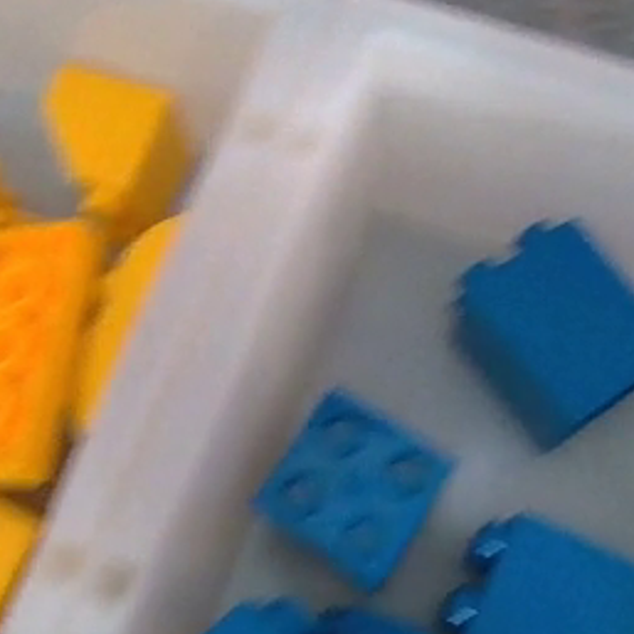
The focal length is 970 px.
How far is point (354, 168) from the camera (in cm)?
20.3
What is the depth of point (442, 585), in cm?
23.4
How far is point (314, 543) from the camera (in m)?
0.200
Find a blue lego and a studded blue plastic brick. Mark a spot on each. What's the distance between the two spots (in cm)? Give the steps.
Blue lego: at (558, 331), depth ≈ 21.2 cm
Studded blue plastic brick: at (571, 615), depth ≈ 19.8 cm
Offset across the image ≈ 6.0 cm
Depth offset = 21.2 − 19.8 = 1.4 cm
Straight-line distance = √(offset across the image² + depth offset²) = √(6.0² + 1.4²) = 6.2 cm
